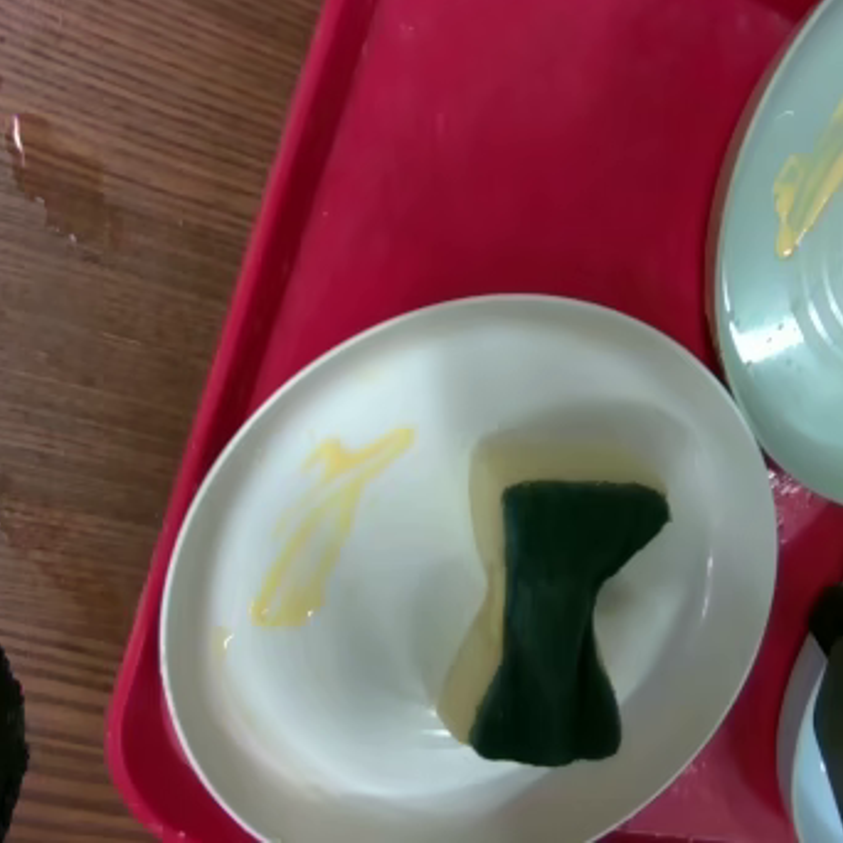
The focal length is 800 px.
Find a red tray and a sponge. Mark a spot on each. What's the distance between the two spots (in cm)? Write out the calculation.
Red tray: pixel (526, 87), depth ≈ 21.9 cm
Sponge: pixel (570, 501), depth ≈ 22.1 cm
Gap in the image plane ≈ 11.4 cm
Depth gap = 22.1 - 21.9 = 0.2 cm
Straight-line distance = √(gap in the image plane² + depth gap²) = √(11.4² + 0.2²) = 11.4 cm
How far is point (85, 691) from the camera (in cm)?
22.7
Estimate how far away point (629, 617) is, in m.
0.27
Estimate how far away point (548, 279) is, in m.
0.23
